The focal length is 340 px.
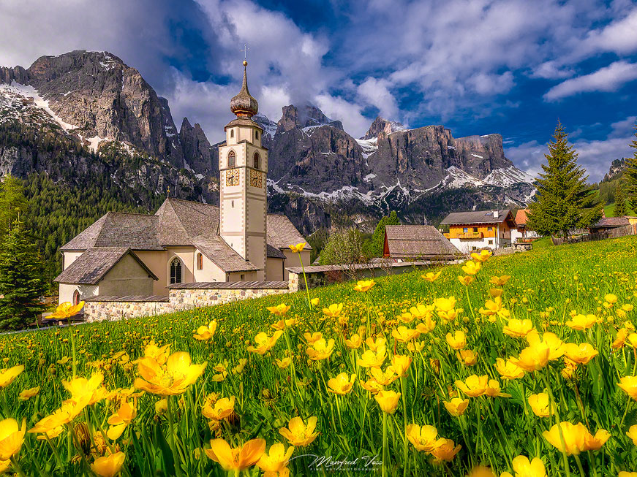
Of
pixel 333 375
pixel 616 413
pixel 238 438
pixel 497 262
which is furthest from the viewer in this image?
pixel 497 262

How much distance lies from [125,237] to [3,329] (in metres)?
9.43

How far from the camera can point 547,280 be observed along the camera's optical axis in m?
6.26

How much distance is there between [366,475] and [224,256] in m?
28.0

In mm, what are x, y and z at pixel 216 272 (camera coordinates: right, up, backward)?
(-7868, -2618, -26820)

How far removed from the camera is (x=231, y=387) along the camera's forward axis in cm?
206

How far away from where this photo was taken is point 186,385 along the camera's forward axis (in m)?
0.86

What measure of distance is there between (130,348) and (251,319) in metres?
2.10

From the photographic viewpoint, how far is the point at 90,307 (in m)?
20.9

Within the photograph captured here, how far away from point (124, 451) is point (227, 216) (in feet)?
98.3

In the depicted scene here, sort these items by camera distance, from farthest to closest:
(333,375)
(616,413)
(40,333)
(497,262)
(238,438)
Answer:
1. (497,262)
2. (40,333)
3. (333,375)
4. (616,413)
5. (238,438)

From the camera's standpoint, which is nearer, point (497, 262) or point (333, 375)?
point (333, 375)

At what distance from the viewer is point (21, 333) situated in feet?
29.8

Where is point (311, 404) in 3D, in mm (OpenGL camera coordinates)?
(-30, -788, -1626)

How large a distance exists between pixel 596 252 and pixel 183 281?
26.7 m

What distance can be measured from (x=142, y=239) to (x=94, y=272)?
17.6 feet

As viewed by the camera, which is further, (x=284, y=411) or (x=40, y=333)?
(x=40, y=333)

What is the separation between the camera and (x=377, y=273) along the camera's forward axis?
81.1 ft

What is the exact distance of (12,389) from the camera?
2484mm

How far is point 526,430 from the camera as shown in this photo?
137 centimetres

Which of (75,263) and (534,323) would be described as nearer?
(534,323)

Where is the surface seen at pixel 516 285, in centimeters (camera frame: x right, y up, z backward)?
(361, -85, -614)

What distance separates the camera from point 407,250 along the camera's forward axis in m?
42.9
